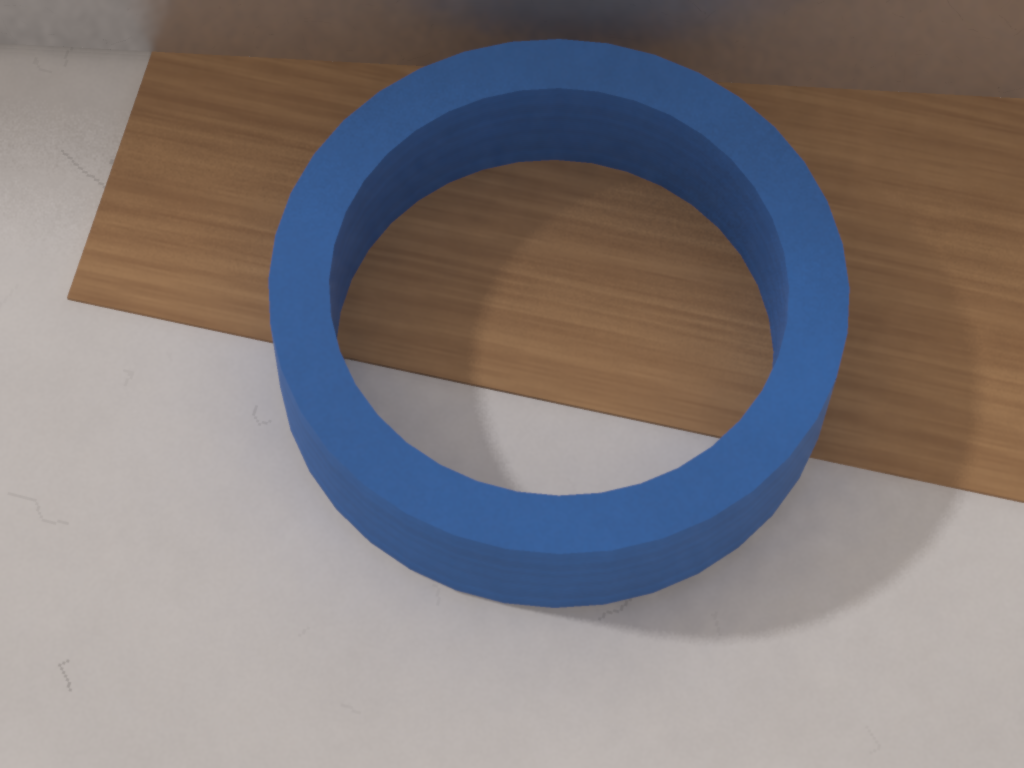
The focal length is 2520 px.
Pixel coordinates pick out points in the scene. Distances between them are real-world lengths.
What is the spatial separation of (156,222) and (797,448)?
0.404 ft

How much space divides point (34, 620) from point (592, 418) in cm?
10.0

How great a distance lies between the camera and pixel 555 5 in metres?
0.442

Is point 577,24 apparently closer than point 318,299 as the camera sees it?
No

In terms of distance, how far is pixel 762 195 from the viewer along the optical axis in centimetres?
42.3

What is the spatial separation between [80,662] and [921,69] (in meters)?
0.182

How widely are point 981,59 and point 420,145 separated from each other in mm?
103

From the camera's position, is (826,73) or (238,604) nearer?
(238,604)

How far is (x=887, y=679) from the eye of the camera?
1.355 ft

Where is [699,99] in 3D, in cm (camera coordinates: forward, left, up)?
(43.2, -3.2, 4.9)

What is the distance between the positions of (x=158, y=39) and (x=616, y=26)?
8.4 cm

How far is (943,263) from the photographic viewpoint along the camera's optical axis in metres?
0.446

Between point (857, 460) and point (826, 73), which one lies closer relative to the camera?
point (857, 460)

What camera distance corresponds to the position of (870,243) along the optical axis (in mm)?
447

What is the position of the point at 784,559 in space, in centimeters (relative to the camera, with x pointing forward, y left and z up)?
(42.2, -4.6, -2.9)

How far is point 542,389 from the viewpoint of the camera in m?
0.434

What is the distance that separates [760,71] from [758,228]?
4.1 centimetres

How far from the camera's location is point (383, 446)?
1.320 feet

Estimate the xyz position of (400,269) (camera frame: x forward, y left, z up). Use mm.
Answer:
(444, 20, 20)

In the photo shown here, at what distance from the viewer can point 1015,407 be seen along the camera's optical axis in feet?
1.423

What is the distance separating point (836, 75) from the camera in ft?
1.501
